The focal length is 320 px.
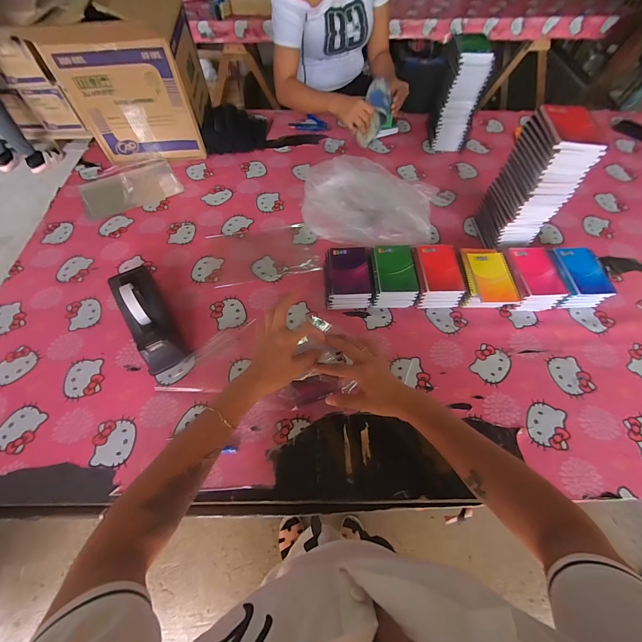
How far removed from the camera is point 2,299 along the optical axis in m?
0.727

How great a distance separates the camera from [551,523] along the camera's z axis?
347 millimetres

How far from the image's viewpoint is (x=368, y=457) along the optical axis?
55.3 centimetres

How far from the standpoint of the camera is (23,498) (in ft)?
1.719

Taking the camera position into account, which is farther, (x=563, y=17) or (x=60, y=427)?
(x=563, y=17)

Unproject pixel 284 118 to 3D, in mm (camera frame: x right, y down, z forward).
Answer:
(-130, -727, 1139)

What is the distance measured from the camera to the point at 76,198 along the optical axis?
2.952 feet

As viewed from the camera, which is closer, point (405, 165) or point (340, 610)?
point (340, 610)

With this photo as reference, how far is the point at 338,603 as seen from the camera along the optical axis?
0.243 m

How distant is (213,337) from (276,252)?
27.1 centimetres

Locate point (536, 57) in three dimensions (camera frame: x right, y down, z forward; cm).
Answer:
(131.2, -161.0, 193.5)

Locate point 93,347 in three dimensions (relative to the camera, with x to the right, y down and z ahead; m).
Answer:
(-0.473, 0.056, 0.661)

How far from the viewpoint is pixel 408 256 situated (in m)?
0.708

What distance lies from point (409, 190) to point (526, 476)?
2.109ft

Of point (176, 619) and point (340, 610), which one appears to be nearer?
point (340, 610)

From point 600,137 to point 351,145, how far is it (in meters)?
0.878

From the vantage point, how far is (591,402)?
0.615 m

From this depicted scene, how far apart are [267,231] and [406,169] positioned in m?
0.497

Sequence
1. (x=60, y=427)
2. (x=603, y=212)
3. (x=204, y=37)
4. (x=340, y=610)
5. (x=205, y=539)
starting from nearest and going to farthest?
(x=340, y=610)
(x=60, y=427)
(x=603, y=212)
(x=205, y=539)
(x=204, y=37)

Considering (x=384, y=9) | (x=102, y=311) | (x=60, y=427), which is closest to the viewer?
(x=60, y=427)

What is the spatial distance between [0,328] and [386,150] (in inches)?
44.48

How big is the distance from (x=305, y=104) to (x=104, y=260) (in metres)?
0.768

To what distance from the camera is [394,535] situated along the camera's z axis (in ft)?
4.164
